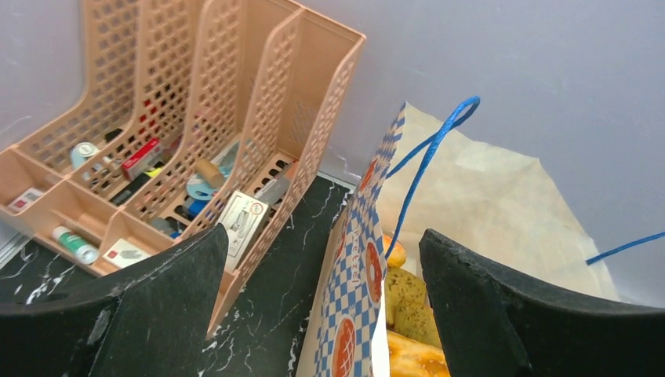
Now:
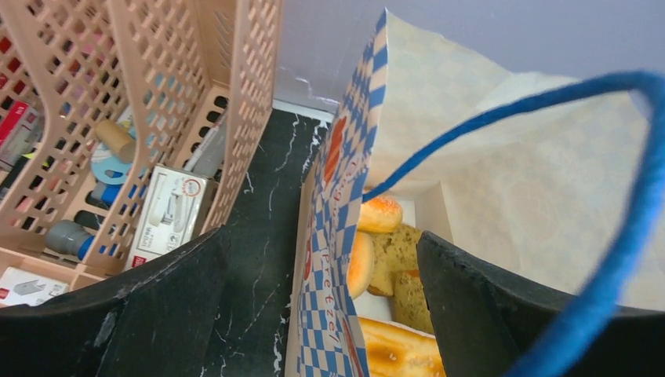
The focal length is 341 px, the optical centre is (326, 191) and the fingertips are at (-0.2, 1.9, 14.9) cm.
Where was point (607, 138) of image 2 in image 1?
[535, 192]
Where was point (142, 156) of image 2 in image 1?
[230, 181]
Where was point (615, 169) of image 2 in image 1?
[542, 210]
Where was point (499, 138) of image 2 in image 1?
[474, 193]
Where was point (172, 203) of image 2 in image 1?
[241, 217]
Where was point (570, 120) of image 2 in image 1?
[514, 181]
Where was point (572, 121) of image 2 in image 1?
[516, 182]
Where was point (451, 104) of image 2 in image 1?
[439, 159]
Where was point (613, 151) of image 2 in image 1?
[539, 199]
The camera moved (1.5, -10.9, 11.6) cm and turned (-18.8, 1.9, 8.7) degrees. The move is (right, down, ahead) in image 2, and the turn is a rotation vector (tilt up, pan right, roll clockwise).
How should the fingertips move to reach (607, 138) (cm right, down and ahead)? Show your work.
Same point in image 1: (535, 192)
Lens distortion: small
Without the rotation = (535, 192) rotated by (18.8, -1.9, -8.7) degrees = (523, 44)
Disparity in y = 44 − 138 = -94 px
Pixels from centre = 44 − 191 = -147 px
Depth = (focal length × move down − pixels from centre × move ahead) ÷ disparity = (341 × (-10.9) − (-147) × 11.6) ÷ (-94) = (-3716.9 − (-1705.2)) ÷ (-94) = -2011.7 ÷ (-94) = 21.4 cm
Right of the camera ≈ 18.0 cm
Down from the camera ≈ -3.4 cm
Offset = (right, down, depth) − fingertips = (18.0, -3.4, 21.4) − (-0.2, 1.9, 14.9) = (18.2, -5.3, 6.5) cm
Between the fingers? no
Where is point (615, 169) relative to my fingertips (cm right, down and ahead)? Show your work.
Same point in image 1: (542, 210)
Lens distortion: small
Without the rotation = (542, 210) rotated by (18.8, -1.9, -8.7) degrees = (529, 63)
Disparity in y = 63 − 169 = -106 px
Pixels from centre = 63 − 191 = -128 px
Depth = (focal length × move down − pixels from centre × move ahead) ÷ disparity = (341 × (-10.9) − (-128) × 11.6) ÷ (-106) = (-3716.9 − (-1484.8)) ÷ (-106) = -2232.1 ÷ (-106) = 21.1 cm
Right of the camera ≈ 18.3 cm
Down from the camera ≈ -1.4 cm
Offset = (right, down, depth) − fingertips = (18.3, -1.4, 21.1) − (-0.2, 1.9, 14.9) = (18.5, -3.3, 6.2) cm
Between the fingers? no
